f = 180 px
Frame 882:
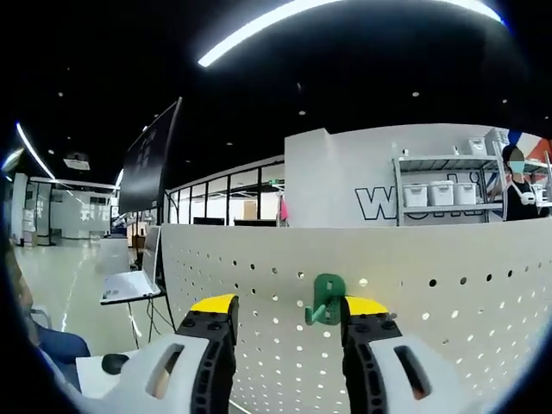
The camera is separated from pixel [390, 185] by 2.23m.
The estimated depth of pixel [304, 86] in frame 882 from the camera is 1.95m.
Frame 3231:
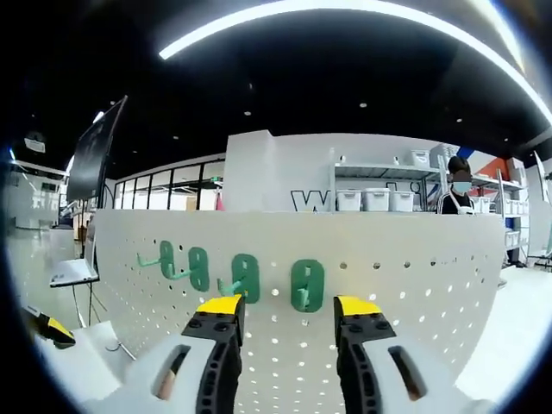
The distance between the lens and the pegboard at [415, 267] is 0.11m.
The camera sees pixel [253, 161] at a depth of 2.73m.
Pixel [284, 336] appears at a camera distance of 0.13m.
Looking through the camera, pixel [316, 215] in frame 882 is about 2.61m away.
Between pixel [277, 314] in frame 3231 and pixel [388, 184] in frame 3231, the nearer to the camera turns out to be pixel [277, 314] in frame 3231.
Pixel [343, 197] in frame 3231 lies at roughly 1.98m from the camera.
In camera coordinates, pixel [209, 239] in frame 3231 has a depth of 0.15m.
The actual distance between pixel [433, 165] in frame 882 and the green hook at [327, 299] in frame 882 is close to 2.45m.
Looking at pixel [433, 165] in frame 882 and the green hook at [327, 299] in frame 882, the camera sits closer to the green hook at [327, 299] in frame 882.
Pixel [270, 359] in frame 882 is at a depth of 0.15m.
